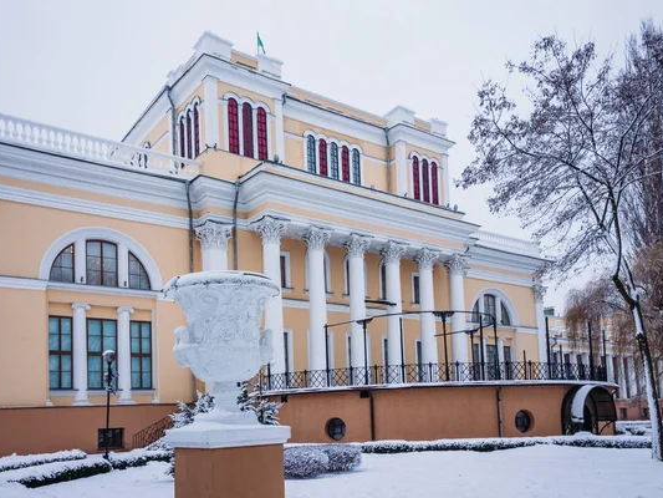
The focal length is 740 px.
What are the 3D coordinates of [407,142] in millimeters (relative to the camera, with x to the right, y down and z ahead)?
(3574, -5012, 35003)

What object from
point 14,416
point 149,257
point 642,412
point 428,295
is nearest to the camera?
point 14,416

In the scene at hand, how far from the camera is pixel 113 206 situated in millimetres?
25058

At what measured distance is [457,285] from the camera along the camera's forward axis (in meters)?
33.4

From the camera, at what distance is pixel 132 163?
26919mm

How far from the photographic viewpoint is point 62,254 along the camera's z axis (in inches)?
945

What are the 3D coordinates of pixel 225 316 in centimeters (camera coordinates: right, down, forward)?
(-133, 85, 933)

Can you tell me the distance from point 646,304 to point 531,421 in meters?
7.14

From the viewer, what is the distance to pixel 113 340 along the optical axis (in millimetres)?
24684

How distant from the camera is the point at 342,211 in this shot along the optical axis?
1123 inches

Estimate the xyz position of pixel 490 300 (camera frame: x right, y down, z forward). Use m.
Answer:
(8.22, 2.66, 38.39)

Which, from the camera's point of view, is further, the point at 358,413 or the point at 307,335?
the point at 307,335

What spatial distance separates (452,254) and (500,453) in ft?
51.3

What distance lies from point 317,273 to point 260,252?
2308mm

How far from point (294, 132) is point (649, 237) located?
579 inches

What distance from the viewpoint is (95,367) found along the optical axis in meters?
24.1

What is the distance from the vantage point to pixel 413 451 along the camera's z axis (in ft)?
62.5

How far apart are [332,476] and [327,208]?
14353 millimetres

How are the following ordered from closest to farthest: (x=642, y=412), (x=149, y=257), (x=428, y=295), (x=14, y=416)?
(x=14, y=416)
(x=149, y=257)
(x=428, y=295)
(x=642, y=412)

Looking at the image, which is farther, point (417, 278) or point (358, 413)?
point (417, 278)

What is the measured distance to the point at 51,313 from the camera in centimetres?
2342

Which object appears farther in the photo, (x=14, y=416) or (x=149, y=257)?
(x=149, y=257)

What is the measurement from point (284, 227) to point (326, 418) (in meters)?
7.55
